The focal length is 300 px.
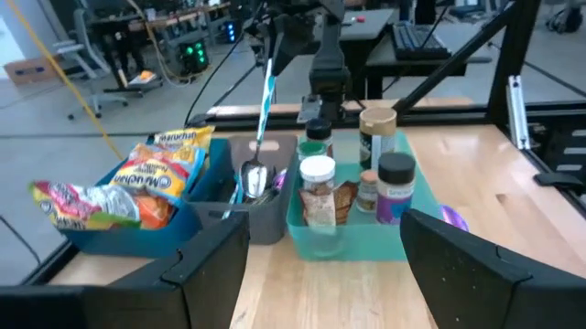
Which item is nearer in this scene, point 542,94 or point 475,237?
point 475,237

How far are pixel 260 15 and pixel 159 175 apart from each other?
286mm

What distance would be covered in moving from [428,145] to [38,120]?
15.370ft

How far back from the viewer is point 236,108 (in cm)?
88.5

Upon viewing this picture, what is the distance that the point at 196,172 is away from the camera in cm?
49.4

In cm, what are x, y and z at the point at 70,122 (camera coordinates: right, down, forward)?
(-265.3, -53.0, 346.9)

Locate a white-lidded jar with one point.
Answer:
(319, 186)

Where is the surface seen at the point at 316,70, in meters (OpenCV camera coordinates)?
(0.046, -0.214, 0.655)

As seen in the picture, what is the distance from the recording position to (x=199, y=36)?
4.692m

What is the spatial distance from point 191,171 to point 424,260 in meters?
0.448

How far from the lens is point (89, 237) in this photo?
1.318 feet

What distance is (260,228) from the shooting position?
39.8 centimetres

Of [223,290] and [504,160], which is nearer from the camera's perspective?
[223,290]

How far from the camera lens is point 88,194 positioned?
0.386 metres

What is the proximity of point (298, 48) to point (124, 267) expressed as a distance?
1.299ft

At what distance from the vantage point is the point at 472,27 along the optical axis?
108.8cm

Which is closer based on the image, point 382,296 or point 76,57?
point 382,296

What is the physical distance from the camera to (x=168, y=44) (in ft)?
14.244
